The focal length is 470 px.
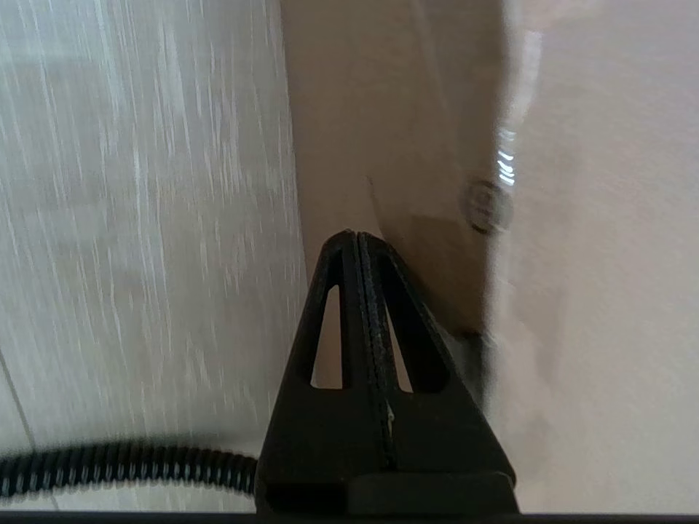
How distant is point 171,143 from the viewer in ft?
0.67

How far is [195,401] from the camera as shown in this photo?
0.921 feet

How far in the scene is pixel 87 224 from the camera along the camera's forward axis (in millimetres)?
206

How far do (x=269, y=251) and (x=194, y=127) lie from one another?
75mm

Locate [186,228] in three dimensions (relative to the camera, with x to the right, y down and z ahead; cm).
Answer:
(-8.2, -1.6, 22.6)

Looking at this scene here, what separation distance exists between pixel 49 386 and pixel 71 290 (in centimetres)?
6.3

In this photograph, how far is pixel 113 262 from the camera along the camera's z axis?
0.22m

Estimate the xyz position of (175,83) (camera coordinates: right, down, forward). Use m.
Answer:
(-0.074, -0.075, 0.192)

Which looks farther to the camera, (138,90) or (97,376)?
(97,376)

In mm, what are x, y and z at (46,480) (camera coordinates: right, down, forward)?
(-167, 121, 242)

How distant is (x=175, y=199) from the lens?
0.22 m

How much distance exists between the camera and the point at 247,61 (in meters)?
0.20

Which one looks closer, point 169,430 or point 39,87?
point 39,87

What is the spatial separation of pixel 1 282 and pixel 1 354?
0.04 meters

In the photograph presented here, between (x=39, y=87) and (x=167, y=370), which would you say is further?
(x=167, y=370)

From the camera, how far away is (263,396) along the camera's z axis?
29.8 centimetres

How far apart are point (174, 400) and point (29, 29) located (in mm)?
203

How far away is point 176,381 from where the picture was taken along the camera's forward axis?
0.27 meters

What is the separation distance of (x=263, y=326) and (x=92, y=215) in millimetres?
111

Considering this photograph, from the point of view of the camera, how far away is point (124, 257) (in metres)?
0.22

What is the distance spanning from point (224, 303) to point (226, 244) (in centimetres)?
3.7
